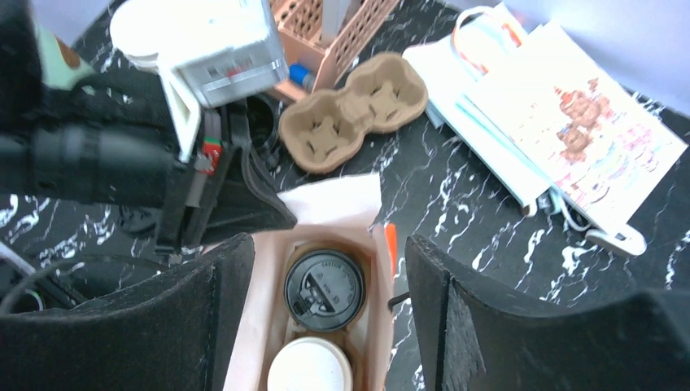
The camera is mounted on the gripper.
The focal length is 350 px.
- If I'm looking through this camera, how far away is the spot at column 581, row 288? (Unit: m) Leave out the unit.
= 0.477
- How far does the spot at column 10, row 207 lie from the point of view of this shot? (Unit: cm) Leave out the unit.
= 53.6
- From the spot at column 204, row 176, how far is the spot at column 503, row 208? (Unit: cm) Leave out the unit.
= 44.5
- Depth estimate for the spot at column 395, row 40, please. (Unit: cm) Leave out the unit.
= 58.4
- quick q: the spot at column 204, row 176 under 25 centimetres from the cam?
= Yes.
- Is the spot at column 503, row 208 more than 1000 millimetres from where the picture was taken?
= No.
